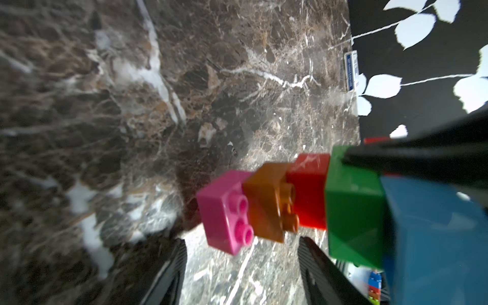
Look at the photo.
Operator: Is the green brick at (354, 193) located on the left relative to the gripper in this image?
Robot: no
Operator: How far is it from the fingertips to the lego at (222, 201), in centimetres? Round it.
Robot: 3 centimetres
